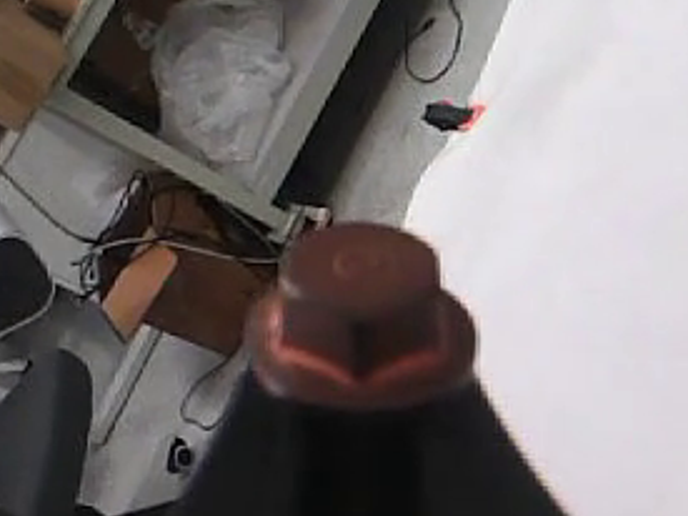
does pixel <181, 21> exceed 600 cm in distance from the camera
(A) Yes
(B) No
B
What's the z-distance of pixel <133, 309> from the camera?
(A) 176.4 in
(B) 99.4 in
B
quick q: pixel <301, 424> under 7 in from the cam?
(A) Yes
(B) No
A
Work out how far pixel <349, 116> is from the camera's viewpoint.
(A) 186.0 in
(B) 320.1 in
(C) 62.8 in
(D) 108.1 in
D
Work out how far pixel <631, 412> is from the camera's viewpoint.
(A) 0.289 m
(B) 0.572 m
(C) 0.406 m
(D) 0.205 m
B
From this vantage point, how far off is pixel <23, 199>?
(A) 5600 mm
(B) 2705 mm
B
